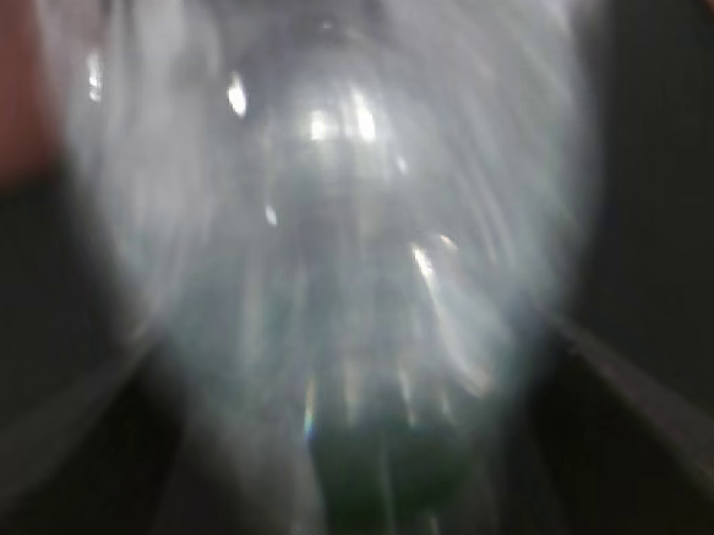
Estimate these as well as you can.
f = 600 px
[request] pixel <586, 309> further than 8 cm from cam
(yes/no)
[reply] yes
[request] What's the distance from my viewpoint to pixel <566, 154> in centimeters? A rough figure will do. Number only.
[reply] 17
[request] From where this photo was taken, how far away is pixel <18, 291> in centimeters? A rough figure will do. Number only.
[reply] 16
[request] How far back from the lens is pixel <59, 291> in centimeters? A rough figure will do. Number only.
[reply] 16
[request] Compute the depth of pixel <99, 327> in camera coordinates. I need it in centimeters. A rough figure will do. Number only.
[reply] 15
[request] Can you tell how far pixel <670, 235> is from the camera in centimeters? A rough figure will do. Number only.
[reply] 15
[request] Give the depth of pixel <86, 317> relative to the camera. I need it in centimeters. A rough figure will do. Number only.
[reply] 16
